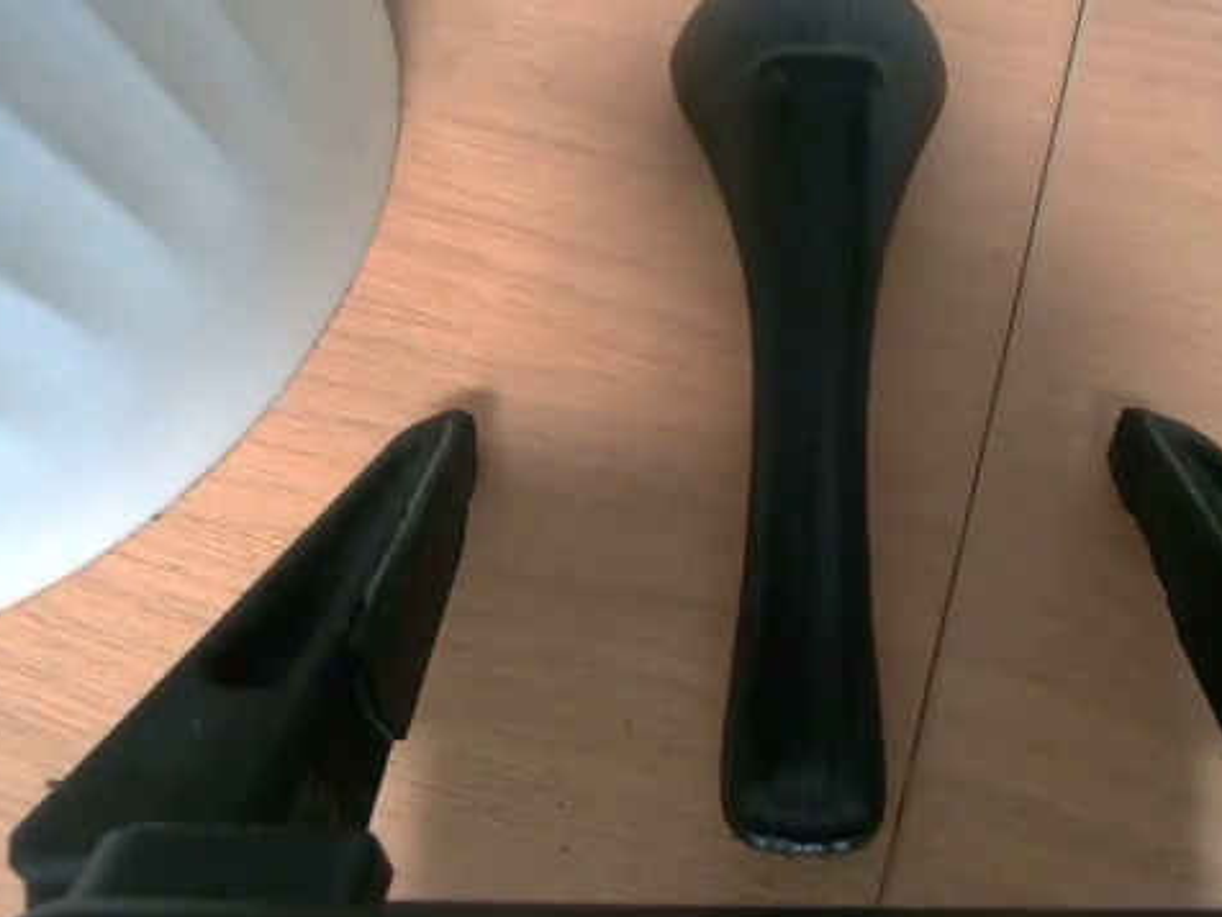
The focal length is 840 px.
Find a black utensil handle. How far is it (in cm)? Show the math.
Location: (804, 774)
Endpoints: (804, 52), (804, 851)
Size in the image = 851 − 52 = 799 px
Physical size ≈ 10.0 cm
Depth = focal length × physical size / size in the image = 840 × 10.0 / 799 = 10.5 cm
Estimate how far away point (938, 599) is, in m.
0.114
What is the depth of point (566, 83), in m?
0.133
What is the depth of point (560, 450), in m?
0.119
